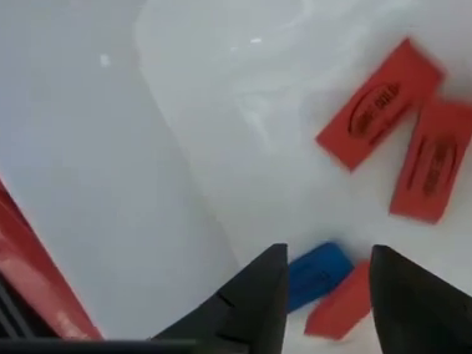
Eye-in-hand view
> Please say distance from gripper finger tip until the small red eraser seen at (448, 117). (in centimeters)
Approx. 7 cm
